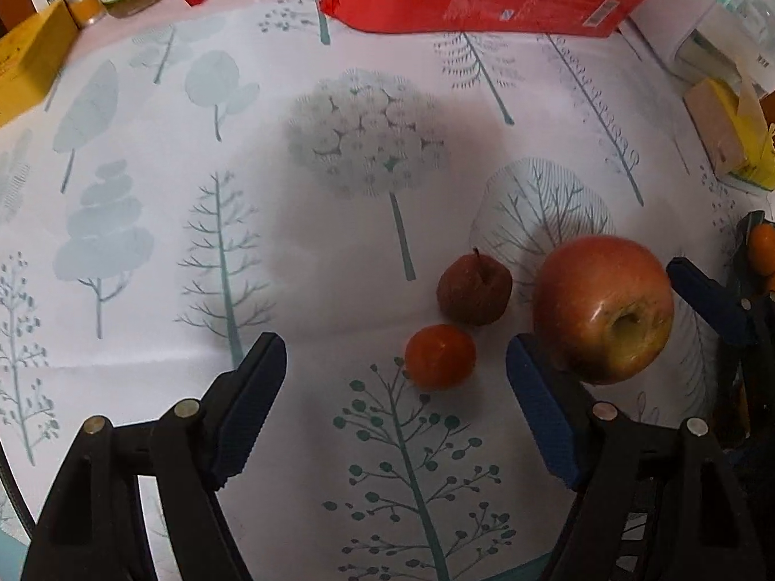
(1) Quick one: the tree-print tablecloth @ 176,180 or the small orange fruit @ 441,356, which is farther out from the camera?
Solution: the tree-print tablecloth
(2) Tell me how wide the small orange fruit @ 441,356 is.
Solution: 2.8 cm
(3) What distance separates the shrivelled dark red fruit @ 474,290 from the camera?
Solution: 13.3 cm
